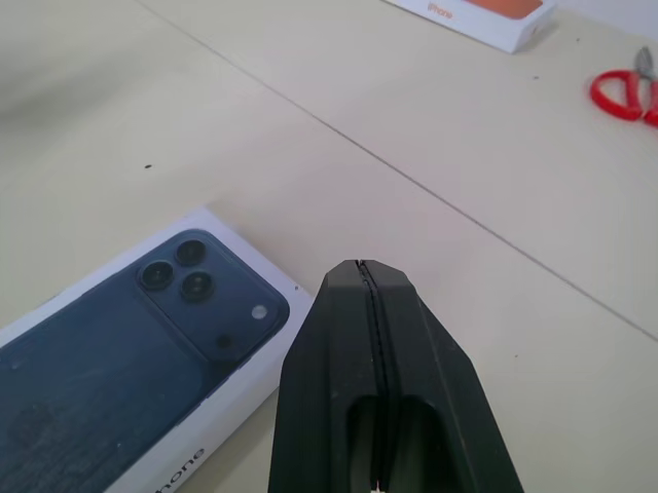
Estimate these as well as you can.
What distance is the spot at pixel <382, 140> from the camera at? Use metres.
0.279 metres.
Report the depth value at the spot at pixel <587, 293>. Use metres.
0.215 metres.
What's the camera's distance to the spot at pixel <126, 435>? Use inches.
5.3 inches.
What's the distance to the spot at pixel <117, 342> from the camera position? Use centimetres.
15.3 centimetres.
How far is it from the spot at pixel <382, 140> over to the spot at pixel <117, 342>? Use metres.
0.205 metres.
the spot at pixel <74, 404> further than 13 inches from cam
No.
